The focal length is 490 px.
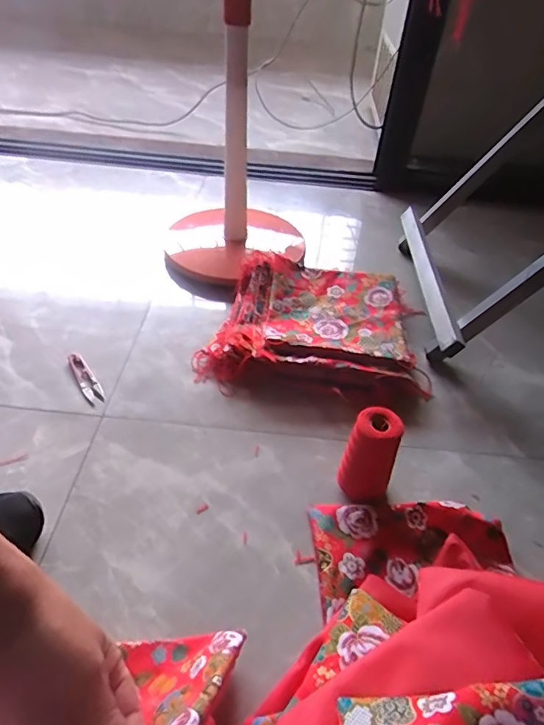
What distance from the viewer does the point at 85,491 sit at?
0.566 metres

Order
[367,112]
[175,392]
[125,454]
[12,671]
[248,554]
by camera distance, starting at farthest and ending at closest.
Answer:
[367,112] > [175,392] > [125,454] > [248,554] > [12,671]

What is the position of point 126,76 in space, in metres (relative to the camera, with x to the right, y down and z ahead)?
(-0.564, -1.112, 1.895)

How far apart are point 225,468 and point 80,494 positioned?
16.9 cm

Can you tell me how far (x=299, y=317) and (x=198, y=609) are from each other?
0.455 meters

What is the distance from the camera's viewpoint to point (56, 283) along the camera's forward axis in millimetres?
1502

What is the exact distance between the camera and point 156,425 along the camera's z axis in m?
0.648

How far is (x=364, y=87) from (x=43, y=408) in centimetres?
176.7

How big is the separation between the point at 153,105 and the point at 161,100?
0.165ft

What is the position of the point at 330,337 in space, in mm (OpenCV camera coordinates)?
(90, -38, 750)

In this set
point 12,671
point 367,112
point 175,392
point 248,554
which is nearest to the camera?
point 12,671

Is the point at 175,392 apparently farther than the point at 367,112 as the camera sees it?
No

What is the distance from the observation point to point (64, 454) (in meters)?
0.602

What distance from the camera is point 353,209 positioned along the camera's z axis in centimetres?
122.7

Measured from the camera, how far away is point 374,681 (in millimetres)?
382

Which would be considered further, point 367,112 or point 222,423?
point 367,112

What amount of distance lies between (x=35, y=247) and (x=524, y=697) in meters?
1.572

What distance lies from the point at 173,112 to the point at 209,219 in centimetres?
98.8

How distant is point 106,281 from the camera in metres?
1.472

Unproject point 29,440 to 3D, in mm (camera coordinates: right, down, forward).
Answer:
(-306, 98, 615)

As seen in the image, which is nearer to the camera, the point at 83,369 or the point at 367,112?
the point at 83,369

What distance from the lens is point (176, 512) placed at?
55.7 cm

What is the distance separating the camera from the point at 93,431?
63.2cm
